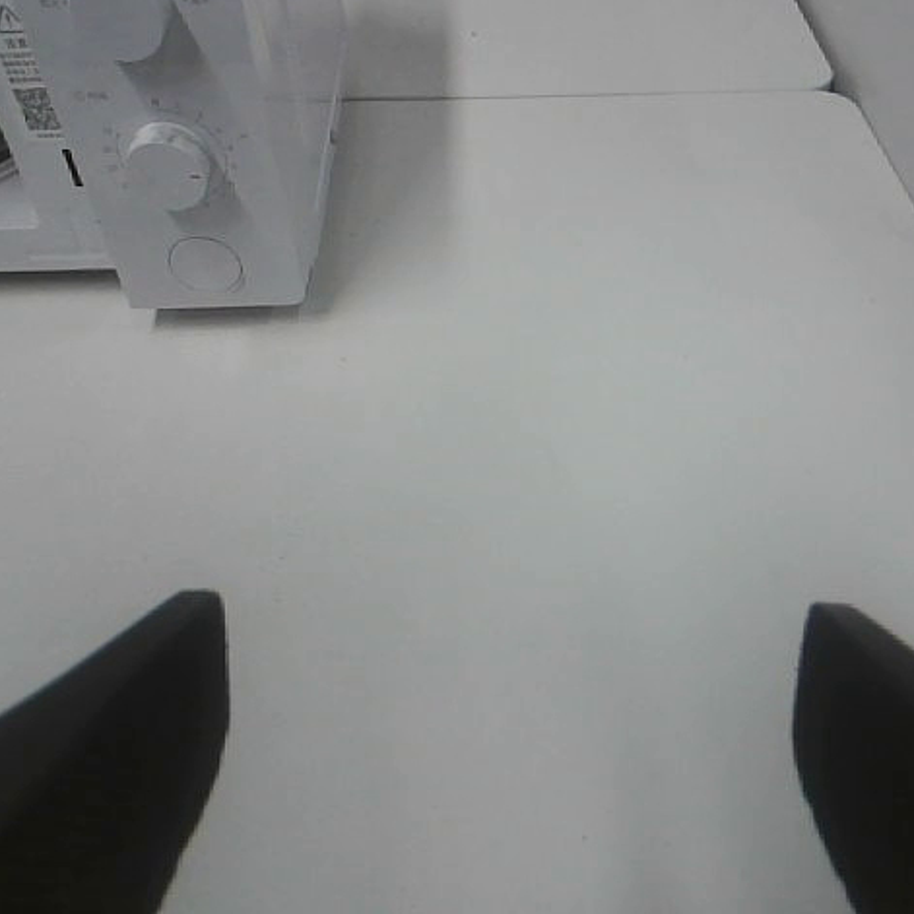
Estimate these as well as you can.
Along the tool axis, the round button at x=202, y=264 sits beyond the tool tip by 392 millimeters.
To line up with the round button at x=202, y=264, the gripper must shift left.
